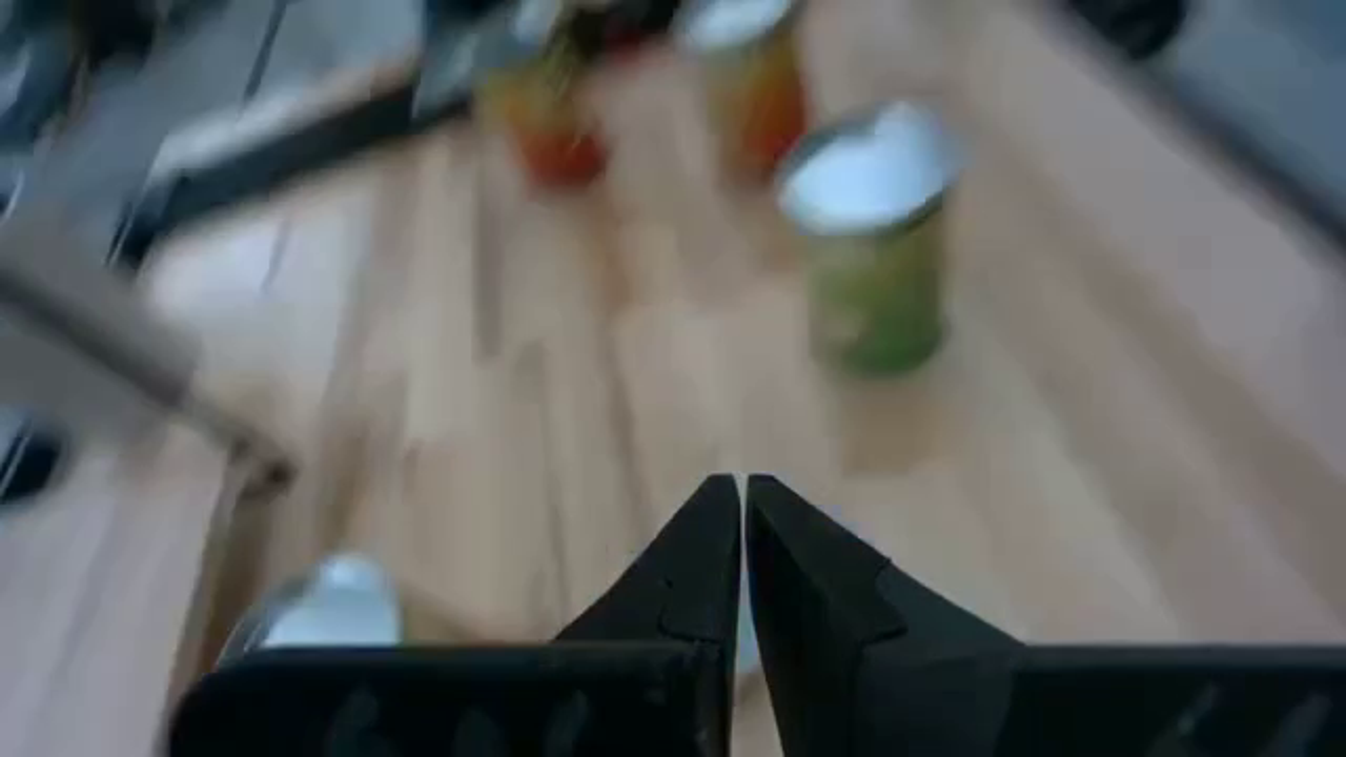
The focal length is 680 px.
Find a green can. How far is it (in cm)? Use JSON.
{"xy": [873, 261], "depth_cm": 25.9}
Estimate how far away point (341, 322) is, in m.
0.46
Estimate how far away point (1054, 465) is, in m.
0.28
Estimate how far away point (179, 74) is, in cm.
331.6
